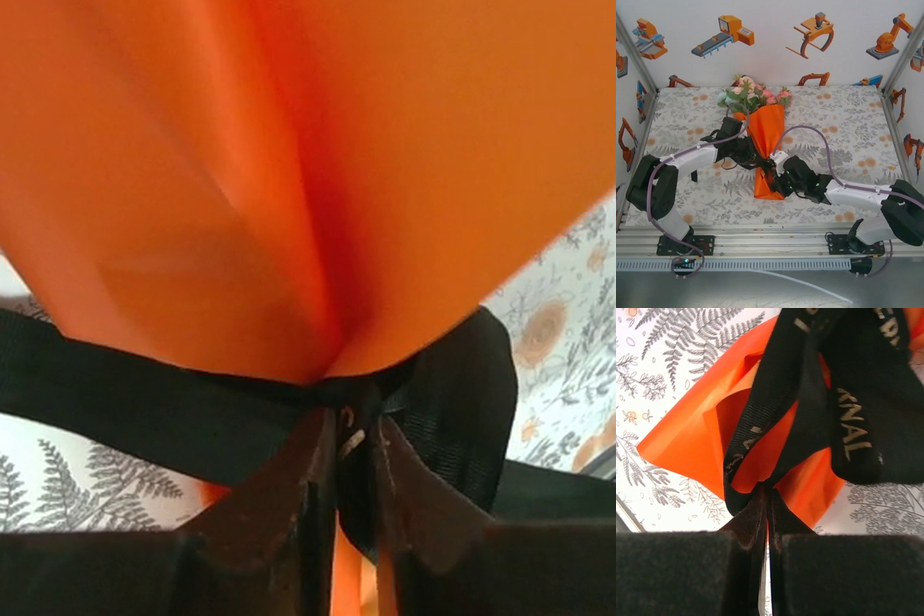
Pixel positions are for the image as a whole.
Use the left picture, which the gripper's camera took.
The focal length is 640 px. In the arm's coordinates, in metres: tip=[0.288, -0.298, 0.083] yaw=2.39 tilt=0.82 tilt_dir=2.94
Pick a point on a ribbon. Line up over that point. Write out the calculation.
Ribbon: at (77, 381)
Where the gripper would land: (196, 325)
Gap right in the image: about -0.042 m
Gap up in the image: about 0.001 m
Image right, in the arm's axes = (cos(yaw), sin(yaw)) = (cos(2.39), sin(2.39)) = (-0.731, 0.683)
Image up, in the arm's axes = (-sin(yaw), cos(yaw)) = (-0.683, -0.731)
Move = gap right * image right + gap up * image up = -0.042 * (-0.731, 0.683) + 0.001 * (-0.683, -0.731) = (0.030, -0.029) m
Target = tip + move = (0.288, -0.298) + (0.030, -0.029) = (0.318, -0.327) m
Length of the move = sqrt(0.030^2 + (-0.029)^2) = 0.042 m
Lined up before the move (within 0.02 m)? 0.042 >= 0.02, so no
